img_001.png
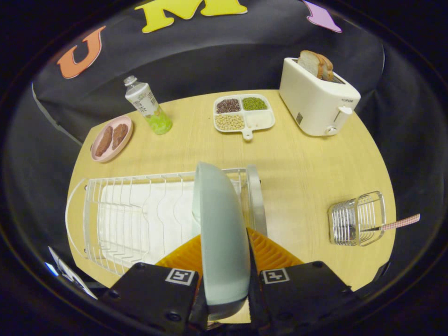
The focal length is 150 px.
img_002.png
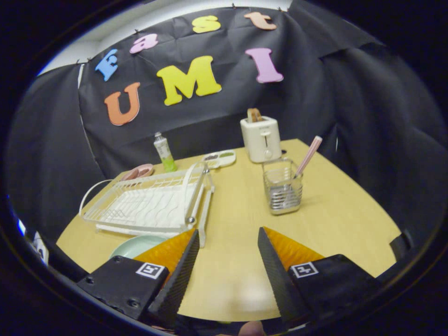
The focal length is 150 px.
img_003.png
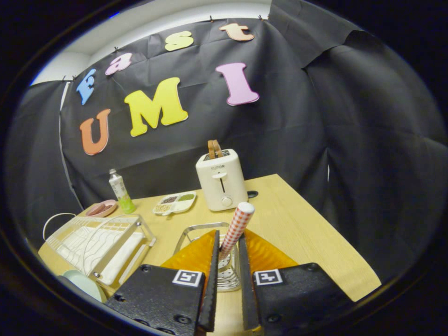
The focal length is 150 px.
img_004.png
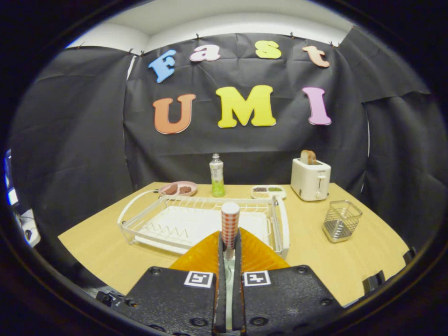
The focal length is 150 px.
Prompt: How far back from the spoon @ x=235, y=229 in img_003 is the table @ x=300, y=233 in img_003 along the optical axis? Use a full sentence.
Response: The camera's distance to the table @ x=300, y=233 in img_003 is greater than its distance to the spoon @ x=235, y=229 in img_003 by 13.8 cm.

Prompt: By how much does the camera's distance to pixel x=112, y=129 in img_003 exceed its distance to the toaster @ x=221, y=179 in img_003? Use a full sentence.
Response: The extra depth of pixel x=112, y=129 in img_003 over the toaster @ x=221, y=179 in img_003 is 28.2 cm.

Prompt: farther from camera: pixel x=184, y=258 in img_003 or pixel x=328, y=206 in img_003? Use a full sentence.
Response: Given pixel x=184, y=258 in img_003 and pixel x=328, y=206 in img_003, the farther one from the lens is pixel x=328, y=206 in img_003.

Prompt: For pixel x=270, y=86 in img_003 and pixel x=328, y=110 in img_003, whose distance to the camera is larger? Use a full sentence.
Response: Between pixel x=270, y=86 in img_003 and pixel x=328, y=110 in img_003, the object deeper in the scene is pixel x=270, y=86 in img_003.

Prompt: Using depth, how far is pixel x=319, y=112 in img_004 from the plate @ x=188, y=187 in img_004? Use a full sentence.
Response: The distance separating pixel x=319, y=112 in img_004 and the plate @ x=188, y=187 in img_004 is roughly 96.6 cm.

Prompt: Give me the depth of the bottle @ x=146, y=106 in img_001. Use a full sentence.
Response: The z-distance from the camera to the bottle @ x=146, y=106 in img_001 is 30.5 cm.

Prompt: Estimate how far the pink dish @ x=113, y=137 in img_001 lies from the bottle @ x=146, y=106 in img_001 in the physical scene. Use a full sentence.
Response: The direct distance between the bottle @ x=146, y=106 in img_001 and the pink dish @ x=113, y=137 in img_001 works out to 26.9 cm.

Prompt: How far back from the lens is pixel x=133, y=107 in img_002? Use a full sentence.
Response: From where the picture was taken, pixel x=133, y=107 in img_002 is about 75.6 cm away.

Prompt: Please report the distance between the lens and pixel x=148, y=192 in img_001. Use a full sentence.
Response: The camera's distance to pixel x=148, y=192 in img_001 comes out to 32.8 cm.

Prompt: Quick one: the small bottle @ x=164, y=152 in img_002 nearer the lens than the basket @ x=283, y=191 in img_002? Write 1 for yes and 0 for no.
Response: 0

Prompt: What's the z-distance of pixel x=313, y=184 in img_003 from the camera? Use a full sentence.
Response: Pixel x=313, y=184 in img_003 lies at roughly 75.0 cm from the camera.

